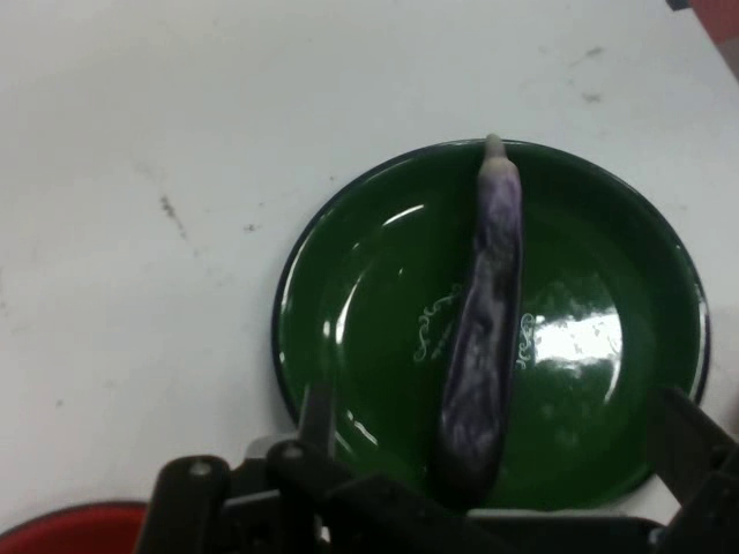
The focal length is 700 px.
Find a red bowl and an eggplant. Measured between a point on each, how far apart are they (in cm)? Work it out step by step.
Red bowl: at (94, 528), depth ≈ 34.3 cm
Eggplant: at (476, 397), depth ≈ 34.1 cm
Offset across the image ≈ 19.6 cm
Depth offset = 34.3 − 34.1 = 0.2 cm
Total distance = √(offset across the image² + depth offset²) = √(19.6² + 0.2²) = 19.6 cm
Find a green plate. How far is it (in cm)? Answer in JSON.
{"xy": [614, 320], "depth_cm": 38.7}
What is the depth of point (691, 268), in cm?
37.0
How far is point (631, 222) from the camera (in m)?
0.394
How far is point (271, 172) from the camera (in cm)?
47.0
